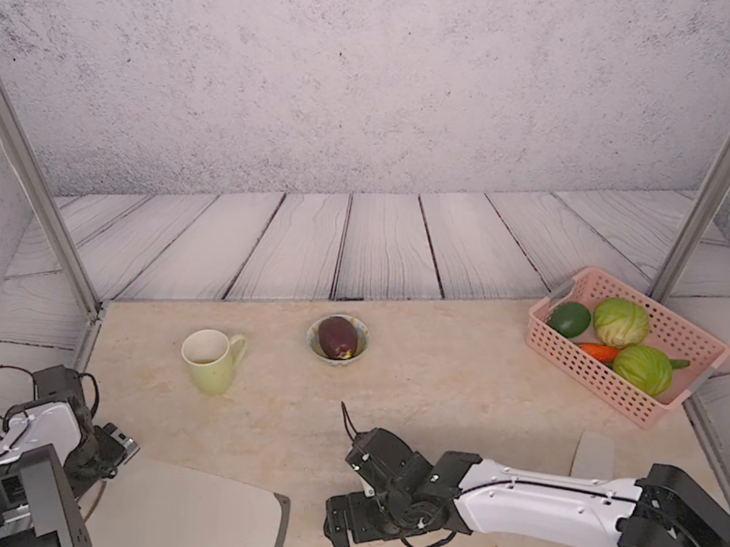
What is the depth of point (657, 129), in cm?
98.7
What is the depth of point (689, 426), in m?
1.046
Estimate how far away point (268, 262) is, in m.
1.197
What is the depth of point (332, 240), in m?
1.154
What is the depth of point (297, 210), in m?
1.105
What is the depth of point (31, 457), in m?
0.513
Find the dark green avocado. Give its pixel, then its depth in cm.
(570, 320), 115.1 cm
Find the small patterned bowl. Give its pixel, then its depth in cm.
(338, 340), 108.9 cm
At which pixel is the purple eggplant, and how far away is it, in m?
(338, 336), 1.100 m
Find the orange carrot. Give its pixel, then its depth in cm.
(600, 353), 111.3 cm
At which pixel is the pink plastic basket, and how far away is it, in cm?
(671, 331), 111.3 cm
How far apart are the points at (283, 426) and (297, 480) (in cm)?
11.1
